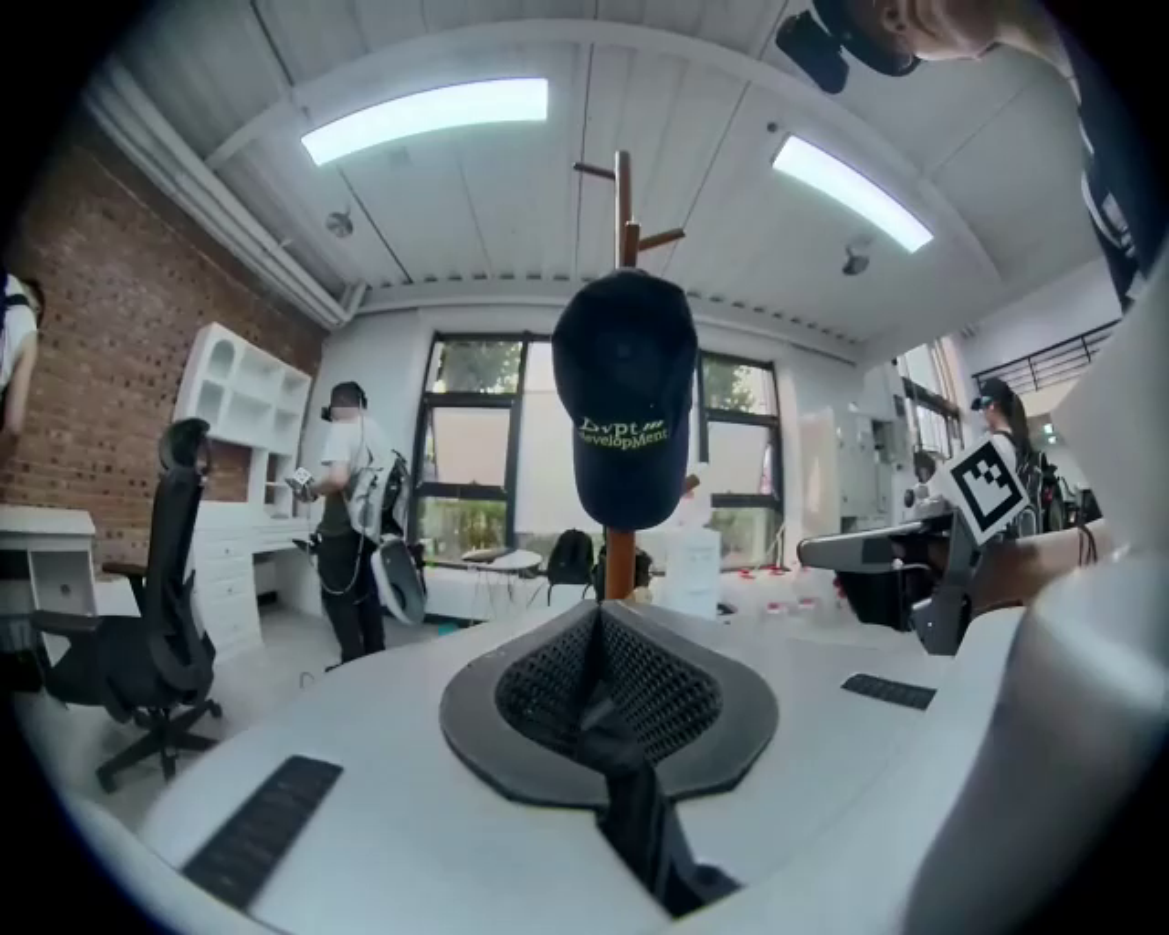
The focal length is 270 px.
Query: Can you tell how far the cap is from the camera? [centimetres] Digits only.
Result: 25
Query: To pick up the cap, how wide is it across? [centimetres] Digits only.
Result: 12
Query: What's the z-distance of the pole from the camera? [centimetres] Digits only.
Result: 29
